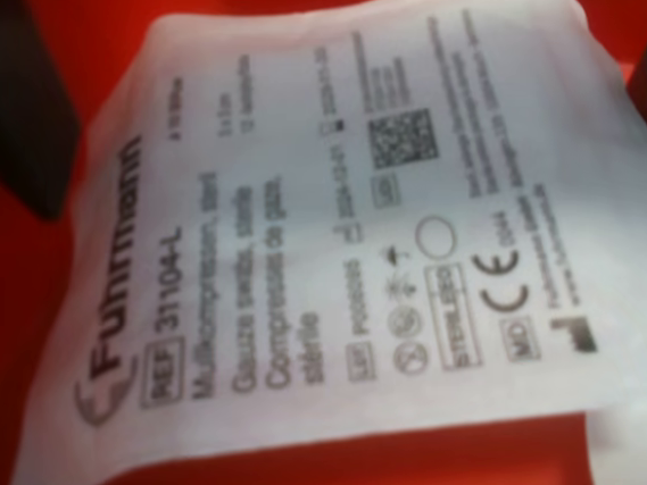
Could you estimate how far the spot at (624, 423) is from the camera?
8.9 centimetres
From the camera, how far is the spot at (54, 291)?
11.4 centimetres
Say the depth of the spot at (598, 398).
6.6 centimetres
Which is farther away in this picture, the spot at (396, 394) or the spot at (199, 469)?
the spot at (199, 469)
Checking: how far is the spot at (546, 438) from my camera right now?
9.1 centimetres
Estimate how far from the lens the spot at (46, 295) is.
11.3 centimetres
